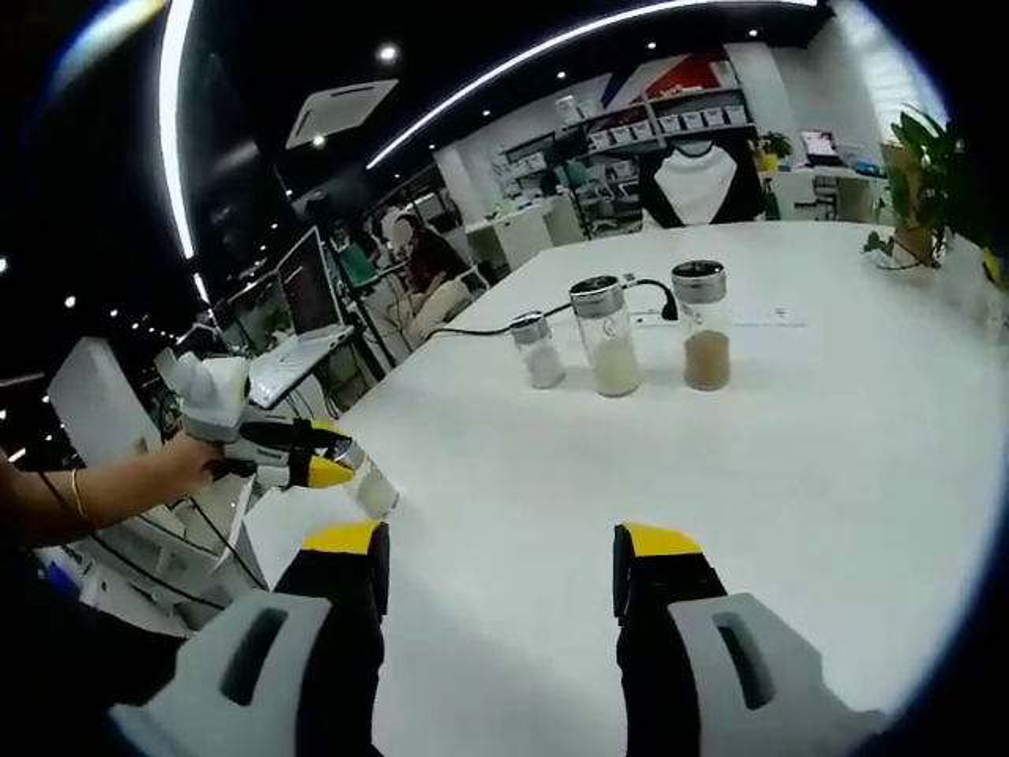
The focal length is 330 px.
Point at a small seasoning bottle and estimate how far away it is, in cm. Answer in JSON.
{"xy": [530, 331], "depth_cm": 37.8}
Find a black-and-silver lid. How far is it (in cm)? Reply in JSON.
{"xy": [596, 298], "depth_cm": 29.6}
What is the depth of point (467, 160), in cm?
495.2
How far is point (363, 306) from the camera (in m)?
1.817
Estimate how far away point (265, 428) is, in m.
0.281
